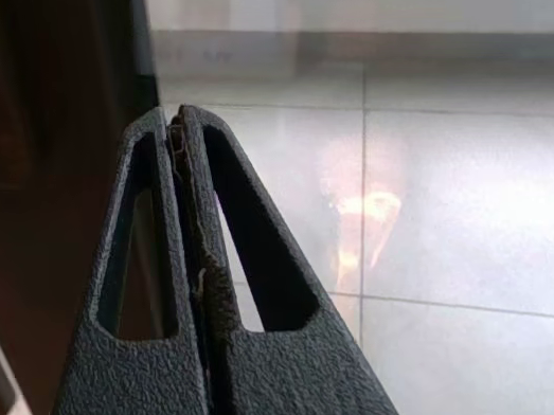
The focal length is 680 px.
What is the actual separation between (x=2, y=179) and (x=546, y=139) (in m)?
1.667

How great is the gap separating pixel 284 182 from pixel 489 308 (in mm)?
499

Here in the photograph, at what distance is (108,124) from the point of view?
7.82 inches

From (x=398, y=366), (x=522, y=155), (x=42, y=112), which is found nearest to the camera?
(x=42, y=112)

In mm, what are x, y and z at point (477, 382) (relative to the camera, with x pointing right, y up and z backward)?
(327, -296, -1293)

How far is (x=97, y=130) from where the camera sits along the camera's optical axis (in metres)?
0.200

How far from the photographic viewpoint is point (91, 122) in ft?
0.647

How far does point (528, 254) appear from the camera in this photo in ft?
4.863

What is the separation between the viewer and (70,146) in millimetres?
203

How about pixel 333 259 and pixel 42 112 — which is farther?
pixel 333 259

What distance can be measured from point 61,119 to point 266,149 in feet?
4.958

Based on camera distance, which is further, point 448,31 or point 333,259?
point 448,31

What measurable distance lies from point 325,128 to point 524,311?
0.620m

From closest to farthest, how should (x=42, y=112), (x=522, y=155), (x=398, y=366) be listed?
(x=42, y=112), (x=398, y=366), (x=522, y=155)

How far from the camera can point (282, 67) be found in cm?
193.5

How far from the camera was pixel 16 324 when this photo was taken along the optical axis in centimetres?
27.3

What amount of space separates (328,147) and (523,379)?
661 millimetres

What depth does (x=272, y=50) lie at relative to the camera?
1984mm

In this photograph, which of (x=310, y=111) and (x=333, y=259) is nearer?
(x=333, y=259)

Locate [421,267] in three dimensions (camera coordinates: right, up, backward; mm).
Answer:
(271, -116, -1461)

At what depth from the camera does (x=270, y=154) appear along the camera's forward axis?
1.698 meters

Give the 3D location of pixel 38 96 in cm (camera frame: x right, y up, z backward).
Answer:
(-7.0, 3.2, -18.9)

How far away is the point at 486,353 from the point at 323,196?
0.464 meters
